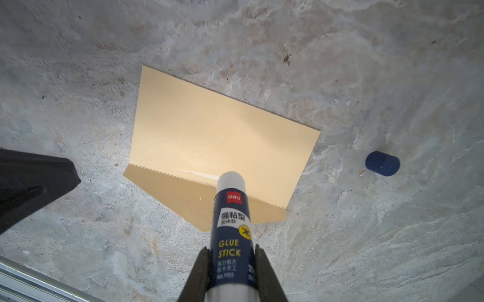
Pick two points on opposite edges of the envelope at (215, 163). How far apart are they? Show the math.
Physical span ≈ 22.0 cm
Edges: (133, 133), (293, 193)
Span in the image = √((293 − 133)² + (193 − 133)²) = 171 px
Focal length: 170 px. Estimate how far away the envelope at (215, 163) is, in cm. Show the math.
Distance = focal length × physical span ÷ span in the image = 170 × 22.0 ÷ 171 = 21.9 cm
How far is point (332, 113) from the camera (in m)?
0.21
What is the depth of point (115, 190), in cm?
22.4
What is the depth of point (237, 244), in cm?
8.5
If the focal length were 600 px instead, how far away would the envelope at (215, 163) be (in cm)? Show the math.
Distance = focal length × physical span ÷ span in the image = 600 × 22.0 ÷ 171 = 77.2 cm
